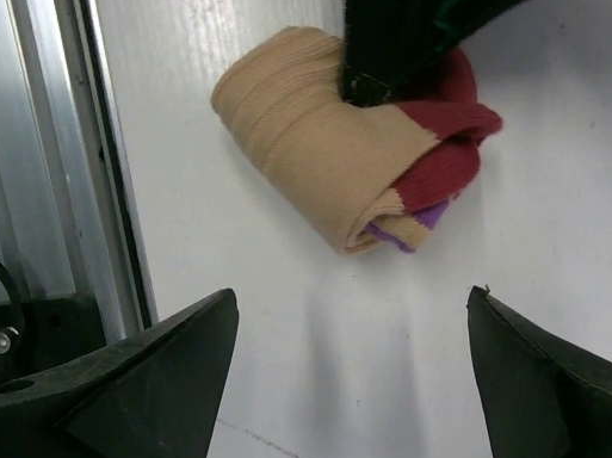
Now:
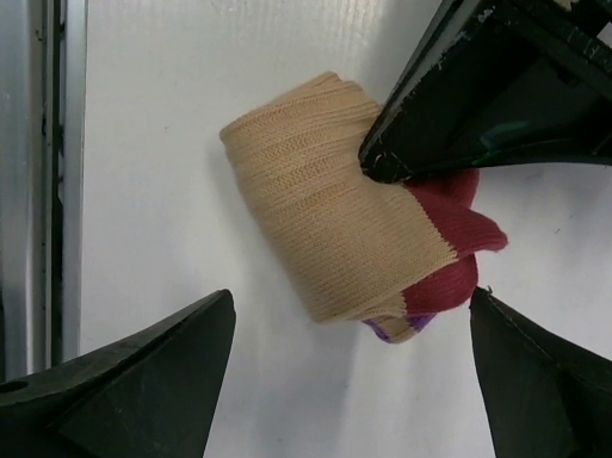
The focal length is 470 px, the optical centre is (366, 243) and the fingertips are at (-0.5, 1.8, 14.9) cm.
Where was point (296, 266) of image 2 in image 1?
[298, 196]
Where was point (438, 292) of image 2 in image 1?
[434, 181]
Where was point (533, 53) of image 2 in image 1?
out of view
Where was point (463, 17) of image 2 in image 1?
out of view
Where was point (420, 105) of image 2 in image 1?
[361, 14]
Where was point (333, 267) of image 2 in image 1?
[323, 182]
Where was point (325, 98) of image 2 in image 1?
[283, 44]
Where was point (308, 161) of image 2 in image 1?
[278, 97]
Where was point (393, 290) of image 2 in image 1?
[380, 185]
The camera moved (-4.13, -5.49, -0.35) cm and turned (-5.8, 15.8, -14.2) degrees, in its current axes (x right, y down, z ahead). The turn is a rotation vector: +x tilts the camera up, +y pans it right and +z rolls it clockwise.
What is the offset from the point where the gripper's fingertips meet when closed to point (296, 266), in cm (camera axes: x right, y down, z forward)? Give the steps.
In image 1: (298, 196)
Lens distortion: small
Without the rotation = (298, 196) rotated by (5.8, -15.8, 14.2) degrees = (177, 108)
Shift in y = 108 - 266 = -158 px
Pixels from centre = 108 - 243 = -135 px
Depth = (focal length * move down - pixels from centre * move ahead) / shift = (470 * (-5.49) - (-135) * (-0.35)) / (-158) = (-2580.3 - 47.25) / (-158) = -2627.55 / (-158) = 16.6 cm
Right of the camera = (x - centre x) * depth / focal length = (296 - 366) * 16.6 / 470 = -2.5 cm
Down from the camera = (y - centre y) * depth / focal length = (266 - 243) * 16.6 / 470 = 0.8 cm
From the fingertips = (right, down, depth) - fingertips = (-2.5, 0.8, 16.6) - (-0.5, 1.8, 14.9) = (-2.0, -1.0, 1.7) cm
If I closed now, would that point be between the fingertips? no
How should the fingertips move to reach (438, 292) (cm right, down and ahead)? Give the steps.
In image 1: (434, 181)
Lens distortion: small
Without the rotation = (434, 181) rotated by (5.8, -15.8, 14.2) degrees = (324, 135)
Shift in y = 135 - 292 = -157 px
Pixels from centre = 135 - 243 = -108 px
Depth = (focal length * move down - pixels from centre * move ahead) / shift = (470 * (-5.49) - (-108) * (-0.35)) / (-157) = (-2580.3 - 37.8) / (-157) = -2618.1 / (-157) = 16.7 cm
Right of the camera = (x - centre x) * depth / focal length = (438 - 366) * 16.7 / 470 = 2.6 cm
Down from the camera = (y - centre y) * depth / focal length = (292 - 243) * 16.7 / 470 = 1.7 cm
From the fingertips = (right, down, depth) - fingertips = (2.6, 1.7, 16.7) - (-0.5, 1.8, 14.9) = (3.1, -0.1, 1.8) cm
If I closed now, would that point be between the fingertips? maybe
